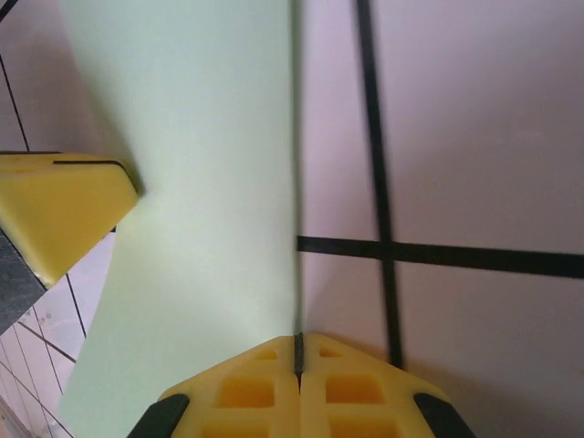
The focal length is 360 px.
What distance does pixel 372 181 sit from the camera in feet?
0.239

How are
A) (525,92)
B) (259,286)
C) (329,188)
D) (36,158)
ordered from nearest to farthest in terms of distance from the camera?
(525,92) < (329,188) < (259,286) < (36,158)

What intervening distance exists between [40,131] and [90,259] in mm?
67

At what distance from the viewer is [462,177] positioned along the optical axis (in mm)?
62

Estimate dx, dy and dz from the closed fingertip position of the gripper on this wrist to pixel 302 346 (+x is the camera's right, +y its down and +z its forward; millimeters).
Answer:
(0, -6, -11)

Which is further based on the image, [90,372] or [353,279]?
[90,372]

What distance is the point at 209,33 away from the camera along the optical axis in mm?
89

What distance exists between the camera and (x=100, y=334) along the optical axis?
0.196m

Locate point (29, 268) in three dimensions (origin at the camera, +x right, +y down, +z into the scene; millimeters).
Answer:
(-77, 13, 104)

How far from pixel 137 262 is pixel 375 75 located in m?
0.121

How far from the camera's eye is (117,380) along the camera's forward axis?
0.201m

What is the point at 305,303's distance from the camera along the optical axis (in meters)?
0.094

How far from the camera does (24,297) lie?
0.108 m

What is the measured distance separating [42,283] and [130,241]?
4.1 centimetres

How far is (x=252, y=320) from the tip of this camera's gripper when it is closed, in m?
0.022

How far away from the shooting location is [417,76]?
62mm

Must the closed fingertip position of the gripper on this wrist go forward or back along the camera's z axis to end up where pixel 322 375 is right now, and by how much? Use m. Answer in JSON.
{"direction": "back", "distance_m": 0.023}

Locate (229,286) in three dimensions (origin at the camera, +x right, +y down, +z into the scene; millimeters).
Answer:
(-19, 20, 112)

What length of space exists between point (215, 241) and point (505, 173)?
0.260 feet

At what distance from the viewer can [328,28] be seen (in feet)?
0.229

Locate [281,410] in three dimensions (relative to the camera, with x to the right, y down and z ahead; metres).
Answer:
(-0.002, 0.031, 0.059)

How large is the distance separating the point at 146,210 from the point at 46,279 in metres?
0.039

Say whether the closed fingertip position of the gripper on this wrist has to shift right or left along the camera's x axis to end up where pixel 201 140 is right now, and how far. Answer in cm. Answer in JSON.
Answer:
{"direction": "left", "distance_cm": 2.8}

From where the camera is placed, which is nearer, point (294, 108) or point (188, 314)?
point (294, 108)

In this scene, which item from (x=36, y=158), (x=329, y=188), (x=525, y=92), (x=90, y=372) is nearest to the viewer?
(x=525, y=92)

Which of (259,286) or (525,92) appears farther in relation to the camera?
(259,286)
